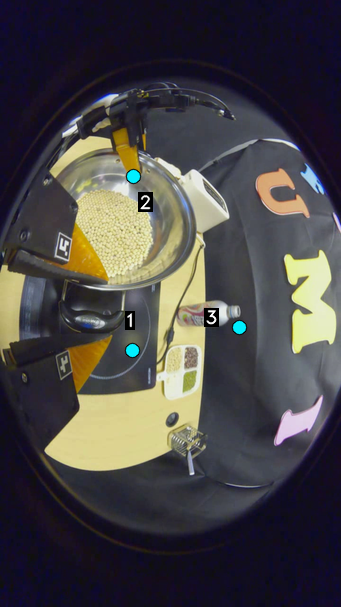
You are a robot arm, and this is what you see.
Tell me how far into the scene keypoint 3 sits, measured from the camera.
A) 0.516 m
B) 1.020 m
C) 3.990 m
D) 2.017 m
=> A) 0.516 m
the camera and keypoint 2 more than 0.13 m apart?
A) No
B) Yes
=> B) Yes
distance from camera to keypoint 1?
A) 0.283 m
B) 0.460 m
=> A) 0.283 m
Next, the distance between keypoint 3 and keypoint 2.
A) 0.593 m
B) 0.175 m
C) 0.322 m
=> A) 0.593 m
